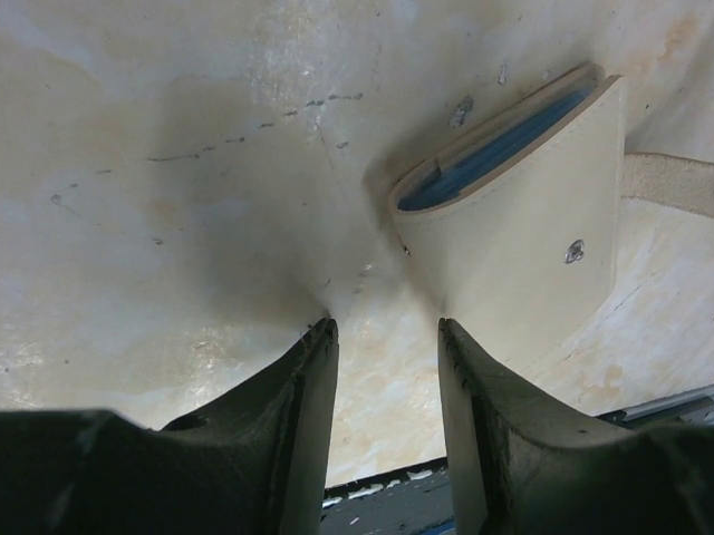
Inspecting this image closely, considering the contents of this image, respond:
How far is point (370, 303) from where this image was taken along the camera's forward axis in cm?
15.6

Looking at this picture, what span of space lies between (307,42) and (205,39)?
0.020 m

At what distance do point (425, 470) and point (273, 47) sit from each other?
0.218 m

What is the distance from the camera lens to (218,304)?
12.9 cm

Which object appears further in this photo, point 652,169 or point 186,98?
point 652,169

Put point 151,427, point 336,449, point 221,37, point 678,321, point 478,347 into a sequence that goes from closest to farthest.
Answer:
1. point 221,37
2. point 478,347
3. point 151,427
4. point 336,449
5. point 678,321

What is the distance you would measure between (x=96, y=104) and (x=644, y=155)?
6.46 inches

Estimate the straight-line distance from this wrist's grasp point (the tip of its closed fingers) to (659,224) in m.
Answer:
0.152

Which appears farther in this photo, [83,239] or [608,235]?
[608,235]

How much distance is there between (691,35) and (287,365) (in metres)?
0.167

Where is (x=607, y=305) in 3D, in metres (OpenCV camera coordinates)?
(0.128, 0.020, 0.238)

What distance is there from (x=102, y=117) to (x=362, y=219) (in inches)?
2.61

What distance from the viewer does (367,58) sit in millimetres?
108

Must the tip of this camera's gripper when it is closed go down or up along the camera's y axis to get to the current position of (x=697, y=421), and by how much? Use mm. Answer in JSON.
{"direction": "down", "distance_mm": 132}

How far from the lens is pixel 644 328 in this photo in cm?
27.8

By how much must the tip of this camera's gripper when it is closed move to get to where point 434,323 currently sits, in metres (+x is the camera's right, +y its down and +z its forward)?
(0.020, 0.002, 0.029)

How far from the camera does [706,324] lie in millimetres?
331

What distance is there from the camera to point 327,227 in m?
0.131

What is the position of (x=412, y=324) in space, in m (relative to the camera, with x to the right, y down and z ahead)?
(0.020, 0.021, 0.172)

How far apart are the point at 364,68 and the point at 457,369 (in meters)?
0.071

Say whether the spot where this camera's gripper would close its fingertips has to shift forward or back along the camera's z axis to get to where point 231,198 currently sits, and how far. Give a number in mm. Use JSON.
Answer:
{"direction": "back", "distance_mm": 35}

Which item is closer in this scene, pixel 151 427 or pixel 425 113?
pixel 425 113

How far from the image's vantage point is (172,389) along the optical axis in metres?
0.138

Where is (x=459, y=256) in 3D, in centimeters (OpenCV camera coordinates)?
(2.8, -0.3, 13.1)

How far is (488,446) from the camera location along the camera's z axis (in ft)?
0.240

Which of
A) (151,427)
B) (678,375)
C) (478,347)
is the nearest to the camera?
(478,347)

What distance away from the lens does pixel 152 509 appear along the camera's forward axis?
4.1 cm
